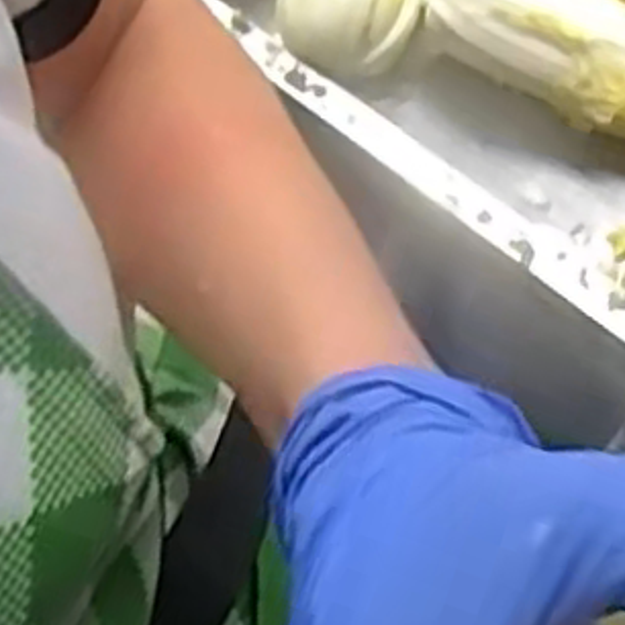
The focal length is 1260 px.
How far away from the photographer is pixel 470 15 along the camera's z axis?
0.589 m

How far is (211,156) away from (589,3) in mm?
328

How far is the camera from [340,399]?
0.254 metres

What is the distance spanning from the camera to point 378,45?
0.624m

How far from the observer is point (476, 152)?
2.117ft

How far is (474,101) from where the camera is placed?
67.4cm

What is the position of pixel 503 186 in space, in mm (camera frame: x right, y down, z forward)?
(98, -65, 641)

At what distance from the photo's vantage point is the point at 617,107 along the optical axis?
1.960 feet

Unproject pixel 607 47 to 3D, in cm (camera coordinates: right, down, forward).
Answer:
(14.2, -12.6, 58.6)

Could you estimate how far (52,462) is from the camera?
27.2cm

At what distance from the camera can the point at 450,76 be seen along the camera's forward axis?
68.0 centimetres

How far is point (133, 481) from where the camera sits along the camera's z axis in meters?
0.301

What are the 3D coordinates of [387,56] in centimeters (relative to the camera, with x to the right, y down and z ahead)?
(3.8, -13.2, 63.6)
